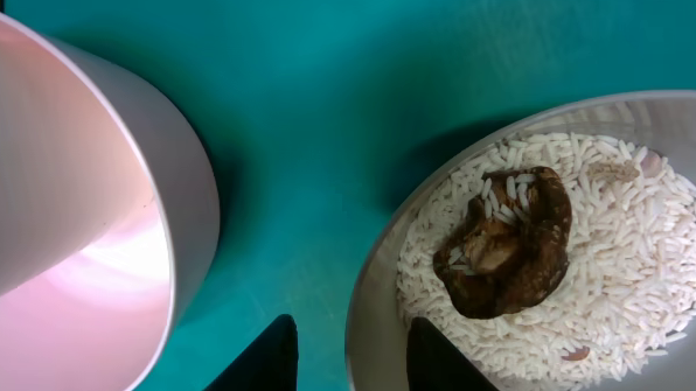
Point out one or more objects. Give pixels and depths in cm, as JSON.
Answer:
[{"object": "bowl", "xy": [681, 119], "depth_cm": 9.0}, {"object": "teal tray", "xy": [366, 83], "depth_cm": 12.5}]

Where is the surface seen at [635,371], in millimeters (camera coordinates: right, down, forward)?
(91, 56, 117)

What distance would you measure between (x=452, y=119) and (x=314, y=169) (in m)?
0.050

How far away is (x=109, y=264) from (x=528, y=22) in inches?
6.98

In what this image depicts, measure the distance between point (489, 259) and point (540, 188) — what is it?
23 millimetres

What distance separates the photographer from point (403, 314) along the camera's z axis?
0.119 meters

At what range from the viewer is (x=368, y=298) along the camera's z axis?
4.40 inches

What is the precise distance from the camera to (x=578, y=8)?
0.109 meters

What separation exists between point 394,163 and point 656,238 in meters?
0.080

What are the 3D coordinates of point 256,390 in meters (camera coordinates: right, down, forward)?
(-0.015, 0.032, 0.061)

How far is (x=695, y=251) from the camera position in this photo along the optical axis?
106mm

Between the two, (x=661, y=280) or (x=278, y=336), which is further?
(x=661, y=280)

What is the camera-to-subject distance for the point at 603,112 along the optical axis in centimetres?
9.4

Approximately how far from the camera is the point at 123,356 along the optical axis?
125 mm

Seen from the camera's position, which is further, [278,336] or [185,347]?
[185,347]

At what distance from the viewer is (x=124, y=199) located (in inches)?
5.52

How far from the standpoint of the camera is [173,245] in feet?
0.310

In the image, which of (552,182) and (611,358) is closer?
(552,182)
